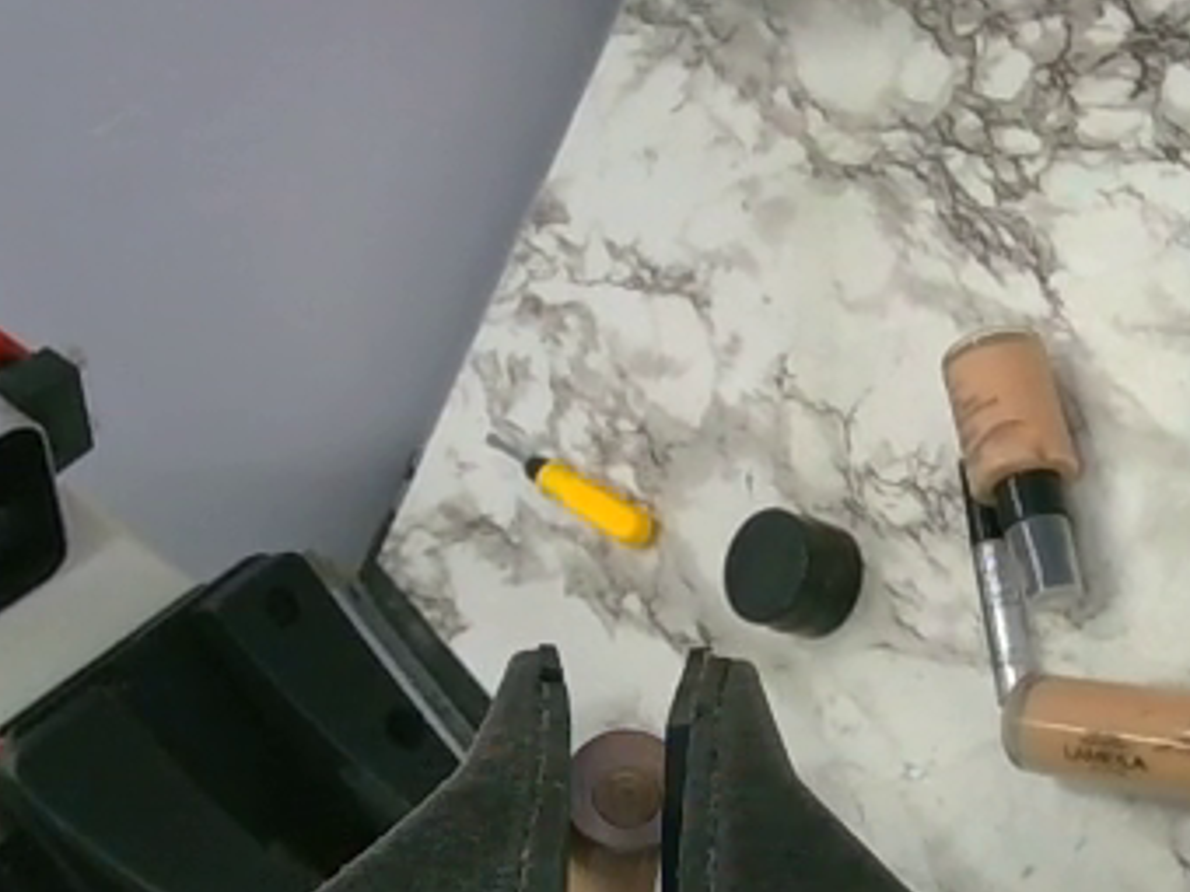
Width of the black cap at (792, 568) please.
The black cap at (792, 568) has a width of 5.2 centimetres.
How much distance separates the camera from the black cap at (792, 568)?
Along the camera's viewing axis, the black cap at (792, 568) is 51.2 centimetres out.
